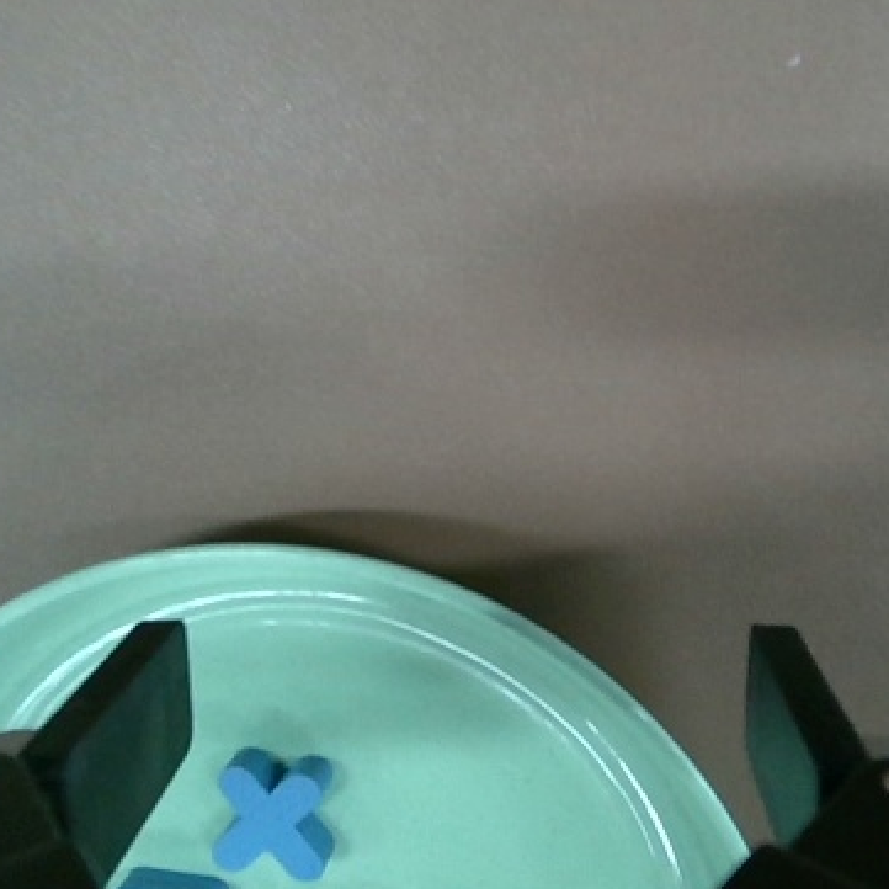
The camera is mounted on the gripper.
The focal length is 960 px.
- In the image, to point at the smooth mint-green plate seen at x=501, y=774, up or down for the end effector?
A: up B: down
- B
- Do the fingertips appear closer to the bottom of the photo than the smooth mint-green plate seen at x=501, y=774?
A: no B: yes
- A
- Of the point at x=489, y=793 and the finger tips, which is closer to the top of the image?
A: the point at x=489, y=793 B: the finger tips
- B
